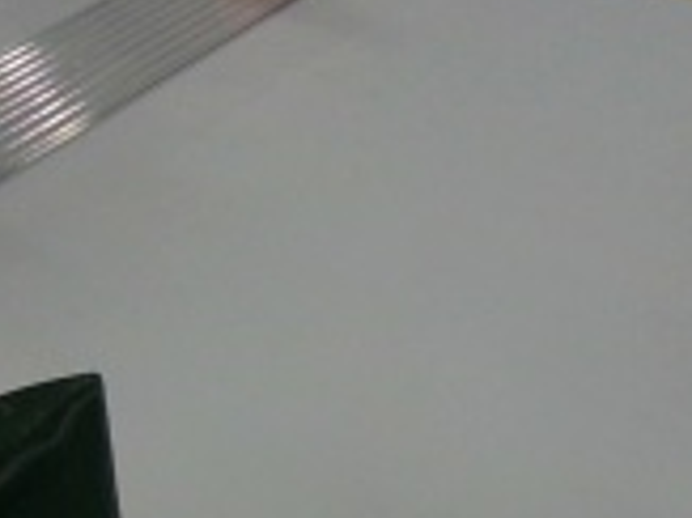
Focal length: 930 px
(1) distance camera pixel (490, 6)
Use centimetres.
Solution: 45.8 centimeters
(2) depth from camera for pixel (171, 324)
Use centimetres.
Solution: 32.3 centimeters
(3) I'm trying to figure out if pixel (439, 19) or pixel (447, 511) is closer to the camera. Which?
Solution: Pixel (447, 511)
